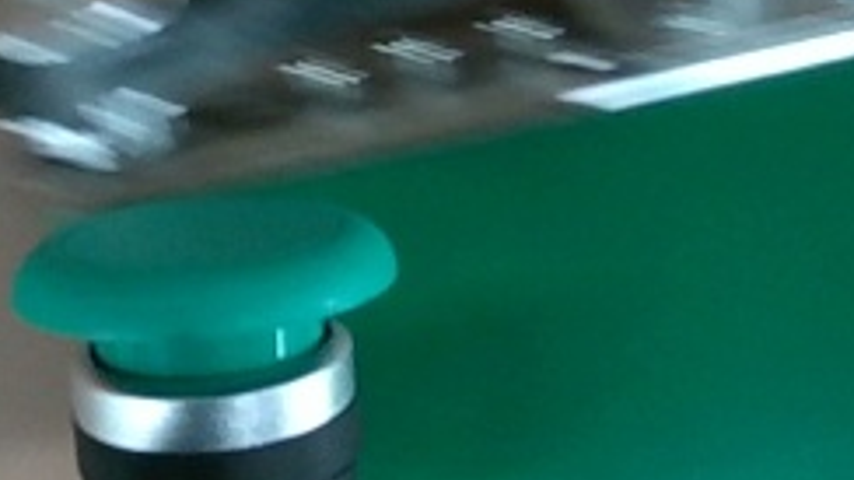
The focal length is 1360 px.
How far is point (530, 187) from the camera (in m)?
0.196
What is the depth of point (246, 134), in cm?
19.5
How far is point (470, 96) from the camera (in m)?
0.193
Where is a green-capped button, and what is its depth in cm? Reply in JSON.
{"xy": [204, 289], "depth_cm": 13.2}
